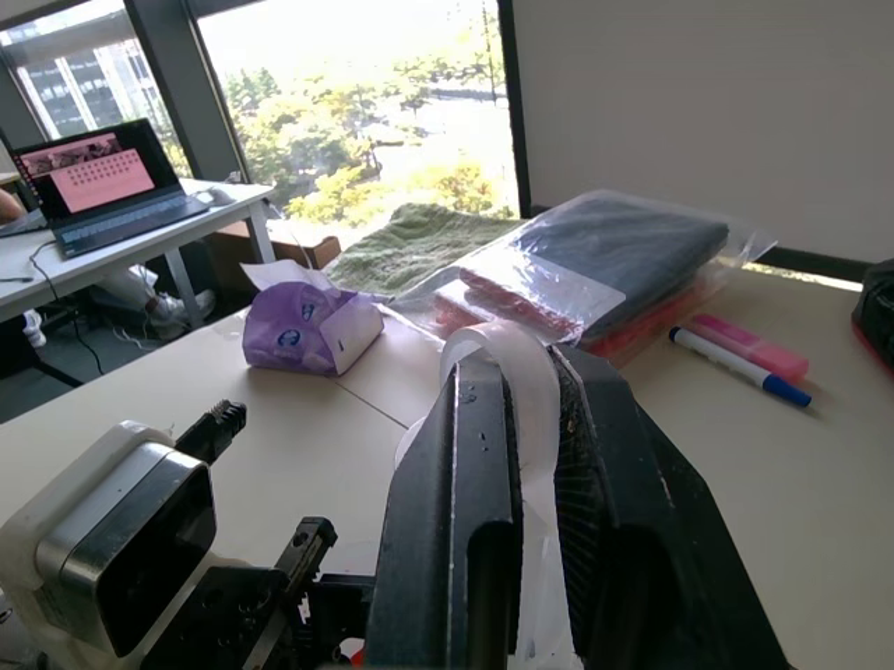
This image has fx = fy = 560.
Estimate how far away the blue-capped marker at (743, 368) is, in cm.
44.2
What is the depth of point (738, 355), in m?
0.445
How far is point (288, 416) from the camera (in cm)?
50.0
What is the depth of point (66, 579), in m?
0.115
